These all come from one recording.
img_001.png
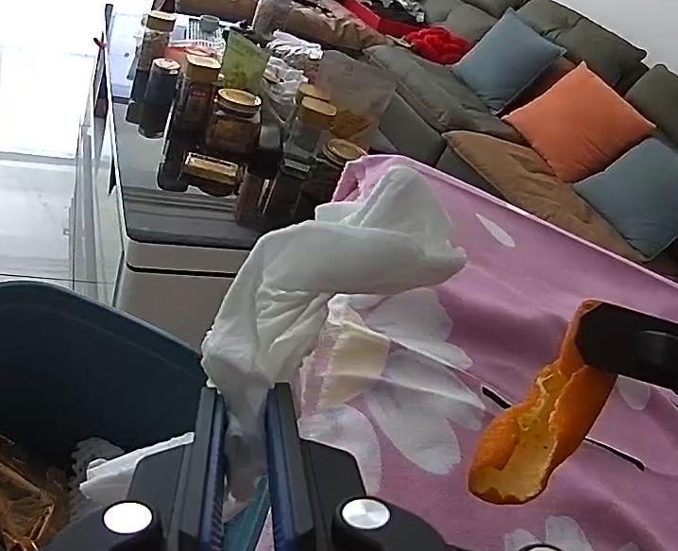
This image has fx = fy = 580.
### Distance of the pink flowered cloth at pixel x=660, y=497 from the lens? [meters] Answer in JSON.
{"value_m": 0.27}

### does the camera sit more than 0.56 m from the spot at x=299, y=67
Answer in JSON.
{"value": true}

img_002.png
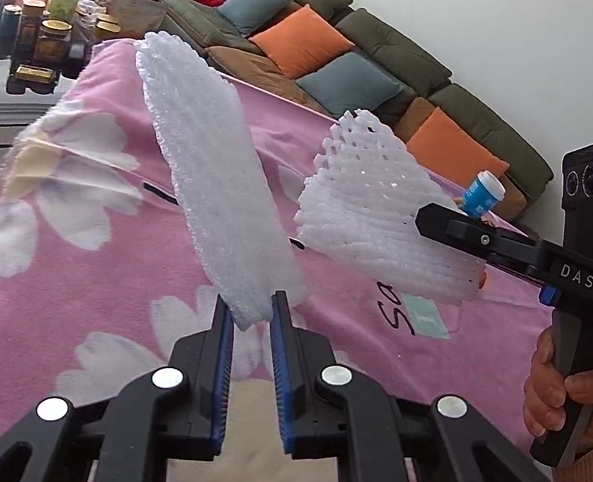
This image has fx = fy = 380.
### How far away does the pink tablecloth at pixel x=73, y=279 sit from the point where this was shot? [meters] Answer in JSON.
{"value_m": 0.17}

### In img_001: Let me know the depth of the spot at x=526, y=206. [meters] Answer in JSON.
{"value_m": 1.46}

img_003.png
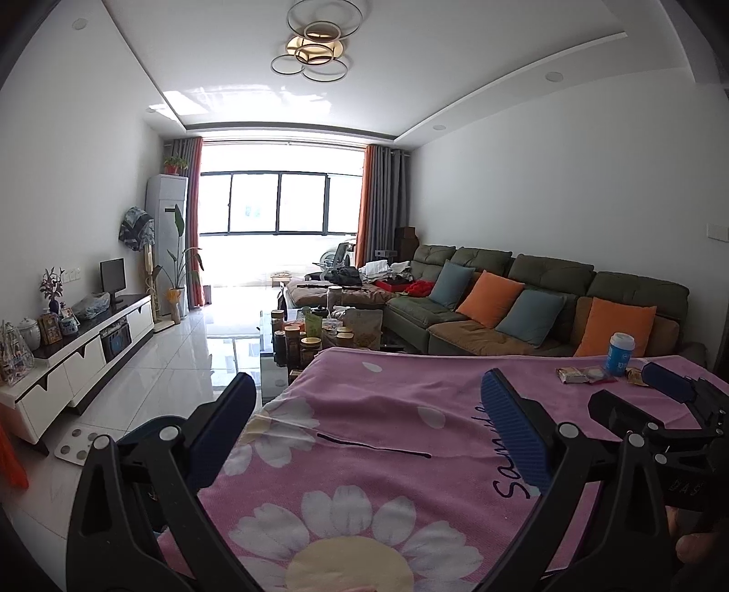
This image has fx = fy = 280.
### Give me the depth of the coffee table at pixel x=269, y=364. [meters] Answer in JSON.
{"value_m": 1.16}

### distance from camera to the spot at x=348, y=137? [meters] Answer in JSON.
{"value_m": 3.19}

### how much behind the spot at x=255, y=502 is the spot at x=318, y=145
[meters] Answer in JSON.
{"value_m": 3.25}

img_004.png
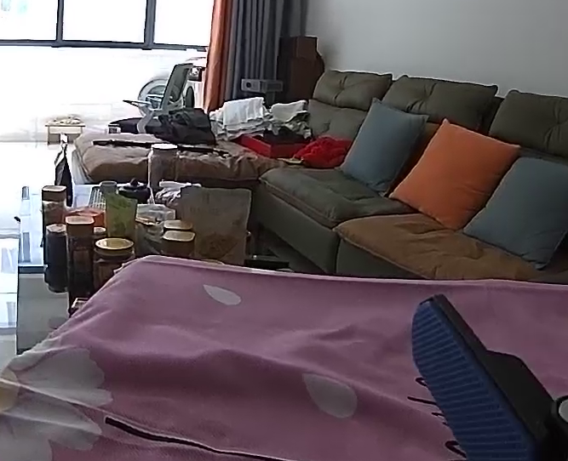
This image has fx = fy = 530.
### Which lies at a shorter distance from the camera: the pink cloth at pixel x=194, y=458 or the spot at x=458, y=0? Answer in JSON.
{"value": "pink cloth at pixel x=194, y=458"}

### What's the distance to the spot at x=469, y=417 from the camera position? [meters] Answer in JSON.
{"value_m": 0.09}

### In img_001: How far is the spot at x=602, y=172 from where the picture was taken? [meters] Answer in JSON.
{"value_m": 1.67}

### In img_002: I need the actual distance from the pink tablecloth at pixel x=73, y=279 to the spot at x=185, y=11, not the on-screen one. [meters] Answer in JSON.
{"value_m": 2.02}

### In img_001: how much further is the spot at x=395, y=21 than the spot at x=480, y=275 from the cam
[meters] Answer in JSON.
{"value_m": 2.11}

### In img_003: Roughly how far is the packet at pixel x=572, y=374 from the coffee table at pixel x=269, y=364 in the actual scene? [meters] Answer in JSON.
{"value_m": 1.13}

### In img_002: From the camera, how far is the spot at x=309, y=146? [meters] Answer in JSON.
{"value_m": 0.38}

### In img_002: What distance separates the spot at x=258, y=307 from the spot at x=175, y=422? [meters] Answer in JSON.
{"value_m": 0.05}

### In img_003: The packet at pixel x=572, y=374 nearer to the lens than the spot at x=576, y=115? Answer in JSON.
{"value": true}

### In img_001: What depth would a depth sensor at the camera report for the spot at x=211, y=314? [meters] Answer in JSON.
{"value_m": 0.88}

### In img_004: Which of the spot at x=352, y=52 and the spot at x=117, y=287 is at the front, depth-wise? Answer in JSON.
{"value": "spot at x=117, y=287"}

